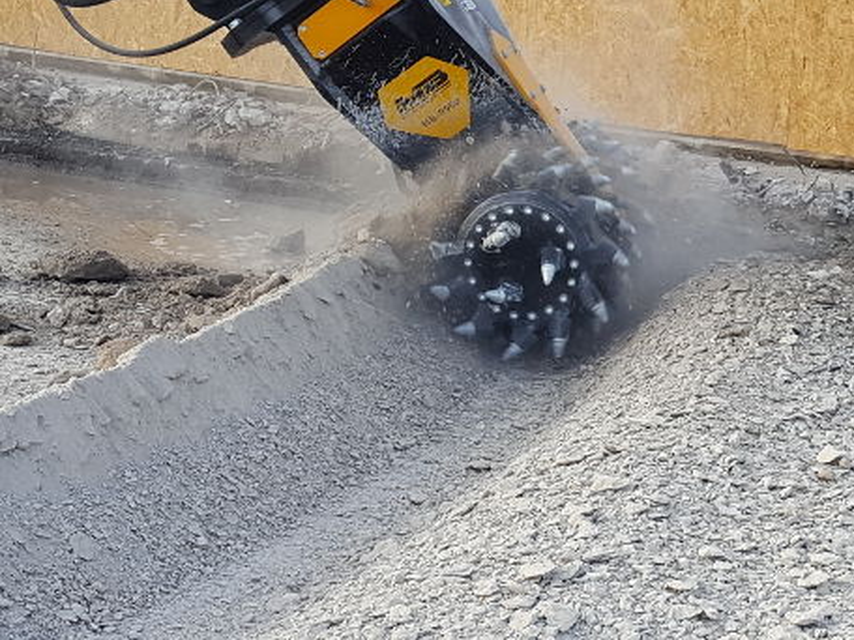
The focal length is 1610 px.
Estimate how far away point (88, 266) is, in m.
5.86
